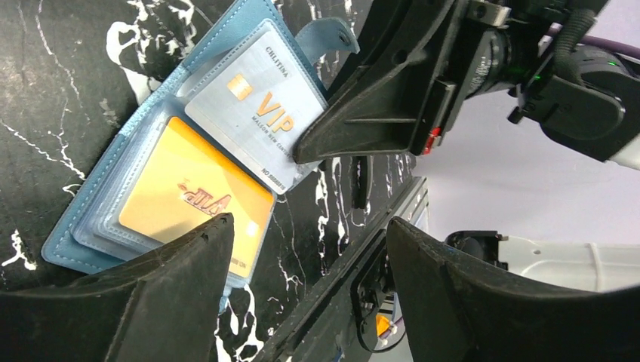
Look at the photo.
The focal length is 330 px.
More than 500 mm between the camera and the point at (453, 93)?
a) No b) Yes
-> a
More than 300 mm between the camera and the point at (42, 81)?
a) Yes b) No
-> b
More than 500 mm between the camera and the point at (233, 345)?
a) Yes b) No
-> b
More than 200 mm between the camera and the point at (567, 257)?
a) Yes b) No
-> a
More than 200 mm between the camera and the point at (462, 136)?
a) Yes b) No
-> a
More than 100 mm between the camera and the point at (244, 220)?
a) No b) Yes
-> b
